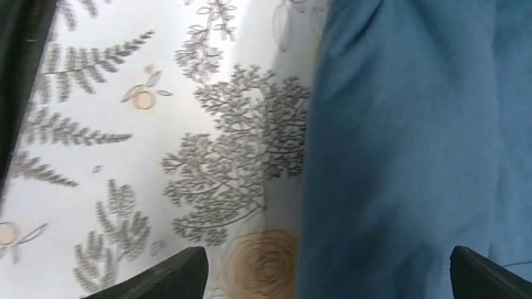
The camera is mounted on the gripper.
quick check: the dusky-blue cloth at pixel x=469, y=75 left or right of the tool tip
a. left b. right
b. right
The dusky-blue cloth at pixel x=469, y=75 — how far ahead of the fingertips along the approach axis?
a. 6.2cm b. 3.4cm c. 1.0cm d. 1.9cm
a. 6.2cm
